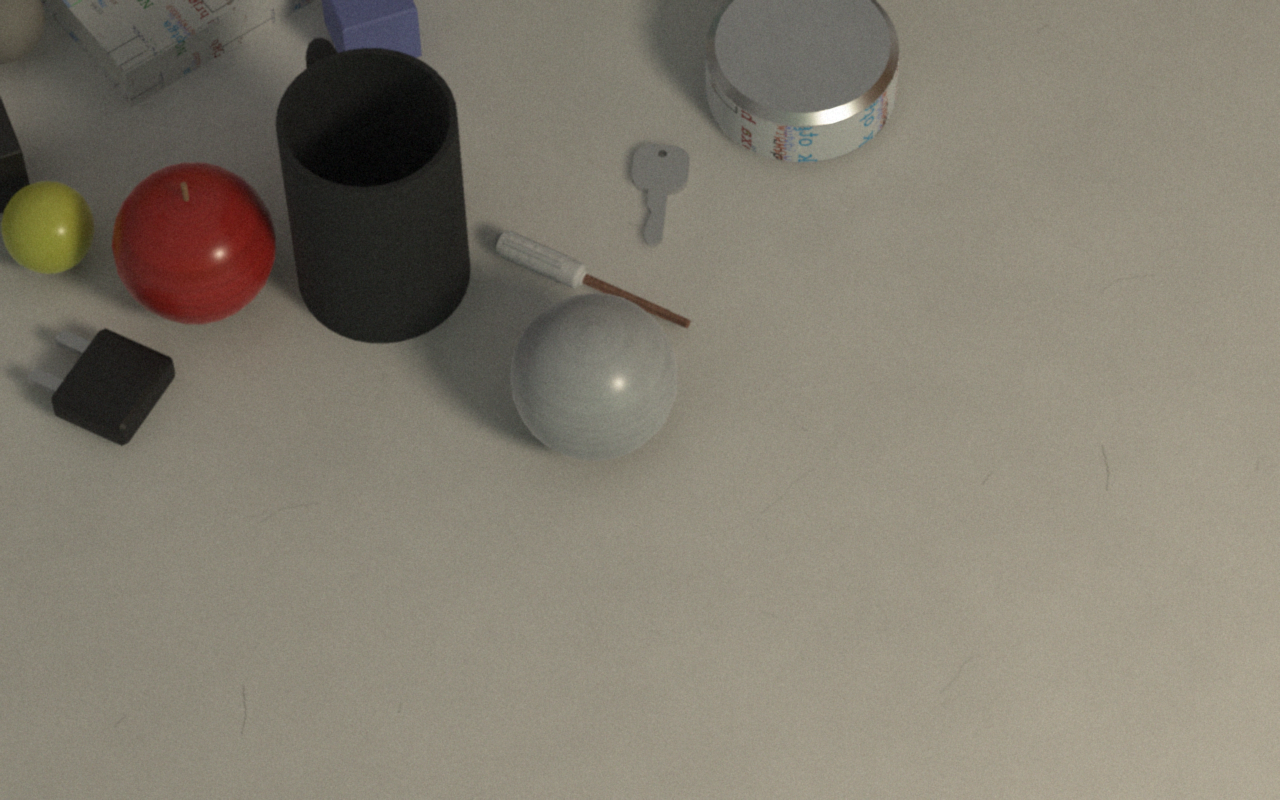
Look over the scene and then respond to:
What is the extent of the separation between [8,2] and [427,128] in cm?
21.4

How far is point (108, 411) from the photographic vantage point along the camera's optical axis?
1.75 m

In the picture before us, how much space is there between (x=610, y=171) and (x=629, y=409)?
16.7 centimetres

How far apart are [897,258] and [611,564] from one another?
0.646 ft

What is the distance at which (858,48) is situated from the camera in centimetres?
183.0

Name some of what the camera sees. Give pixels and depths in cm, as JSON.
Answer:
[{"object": "mug", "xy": [382, 233], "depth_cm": 172.3}, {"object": "can", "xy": [802, 75], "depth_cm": 182.2}]

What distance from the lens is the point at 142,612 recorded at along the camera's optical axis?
1.72 meters

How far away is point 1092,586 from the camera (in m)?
1.72

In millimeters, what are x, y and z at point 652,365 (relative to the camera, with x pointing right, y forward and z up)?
(5, 1712, 14)

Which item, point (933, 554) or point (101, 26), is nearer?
point (933, 554)

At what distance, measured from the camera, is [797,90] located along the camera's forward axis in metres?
1.82

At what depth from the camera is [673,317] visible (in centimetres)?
178.5

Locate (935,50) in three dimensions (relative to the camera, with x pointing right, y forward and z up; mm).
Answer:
(132, 1873, 156)

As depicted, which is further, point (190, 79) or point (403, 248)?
point (190, 79)

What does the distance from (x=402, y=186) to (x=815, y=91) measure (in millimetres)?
213

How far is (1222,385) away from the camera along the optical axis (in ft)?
5.81

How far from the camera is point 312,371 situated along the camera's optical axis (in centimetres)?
178.2
